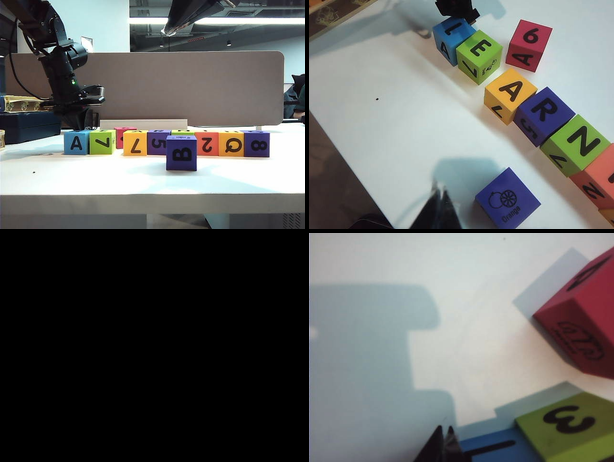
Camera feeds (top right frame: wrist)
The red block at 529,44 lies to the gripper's right.
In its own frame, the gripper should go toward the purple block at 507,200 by 5.6 cm to the right and 14.0 cm down.
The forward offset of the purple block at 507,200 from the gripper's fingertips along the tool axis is 10.2 cm.
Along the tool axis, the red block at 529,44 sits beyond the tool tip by 27.8 cm.
